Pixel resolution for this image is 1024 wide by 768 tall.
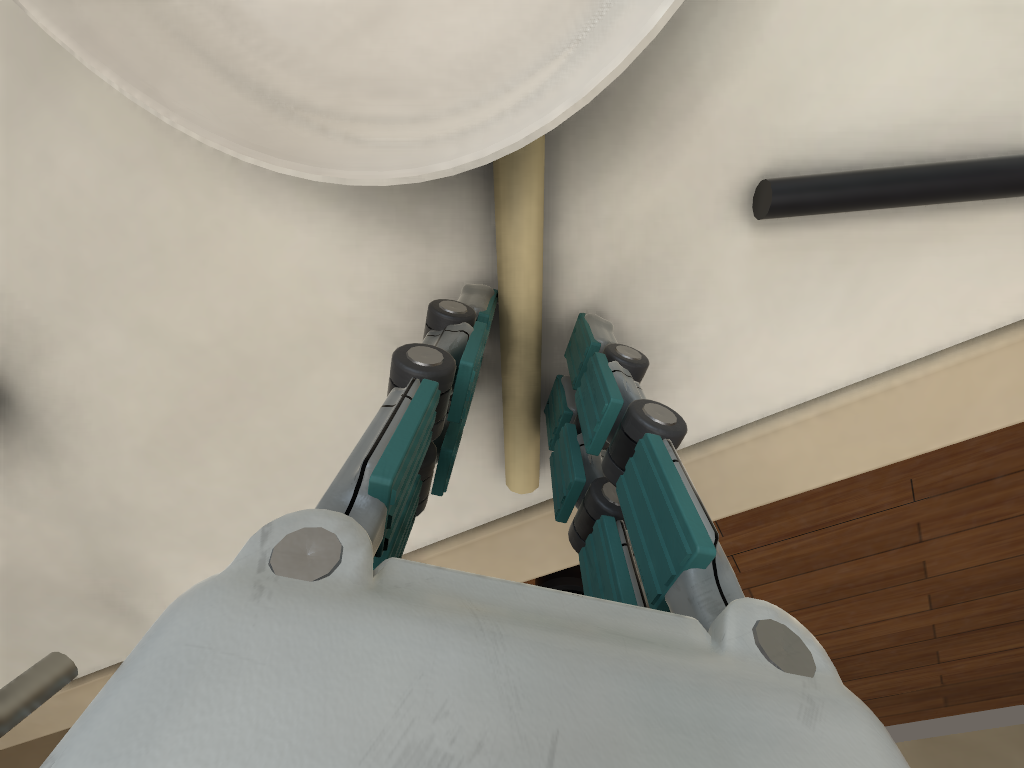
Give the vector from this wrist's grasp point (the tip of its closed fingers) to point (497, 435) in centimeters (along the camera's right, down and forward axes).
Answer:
(-1.0, 2.5, 3.9)

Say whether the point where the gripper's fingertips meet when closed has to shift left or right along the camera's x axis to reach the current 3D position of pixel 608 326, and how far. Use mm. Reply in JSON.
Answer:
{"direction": "right", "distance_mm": 31}

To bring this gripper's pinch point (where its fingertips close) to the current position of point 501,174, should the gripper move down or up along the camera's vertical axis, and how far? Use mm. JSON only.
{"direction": "up", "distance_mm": 61}

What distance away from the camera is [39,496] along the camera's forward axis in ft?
0.73

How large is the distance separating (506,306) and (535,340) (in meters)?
0.02

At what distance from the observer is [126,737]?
3.1 centimetres

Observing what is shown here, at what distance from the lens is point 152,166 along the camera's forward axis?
0.14m

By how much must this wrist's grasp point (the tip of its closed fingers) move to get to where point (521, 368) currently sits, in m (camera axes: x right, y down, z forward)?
(0.000, -0.004, 0.003)

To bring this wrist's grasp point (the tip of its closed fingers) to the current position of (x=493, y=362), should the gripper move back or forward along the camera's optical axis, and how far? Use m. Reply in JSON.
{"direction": "forward", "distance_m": 0.020}

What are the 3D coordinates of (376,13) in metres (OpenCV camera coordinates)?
(-0.036, -0.097, 0.108)

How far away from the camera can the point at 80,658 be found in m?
0.31

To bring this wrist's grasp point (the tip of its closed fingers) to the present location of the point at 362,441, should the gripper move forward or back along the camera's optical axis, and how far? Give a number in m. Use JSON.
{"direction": "back", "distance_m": 0.074}

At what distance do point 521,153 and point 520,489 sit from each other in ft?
0.43

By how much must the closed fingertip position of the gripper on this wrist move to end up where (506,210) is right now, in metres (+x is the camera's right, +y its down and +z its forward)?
(-0.005, -0.052, -0.023)

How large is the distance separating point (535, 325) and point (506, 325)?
0.01 metres

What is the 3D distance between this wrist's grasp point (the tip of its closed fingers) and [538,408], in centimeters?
2.2

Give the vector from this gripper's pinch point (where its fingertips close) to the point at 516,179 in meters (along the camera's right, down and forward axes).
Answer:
(-0.002, -0.058, -0.028)

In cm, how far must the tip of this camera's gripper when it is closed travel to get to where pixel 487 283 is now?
3.8

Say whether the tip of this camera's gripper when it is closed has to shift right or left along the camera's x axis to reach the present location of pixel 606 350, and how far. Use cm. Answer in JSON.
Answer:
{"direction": "right", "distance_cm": 2.6}

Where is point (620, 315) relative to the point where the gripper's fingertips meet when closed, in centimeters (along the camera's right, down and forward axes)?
(3.8, -2.5, 0.8)
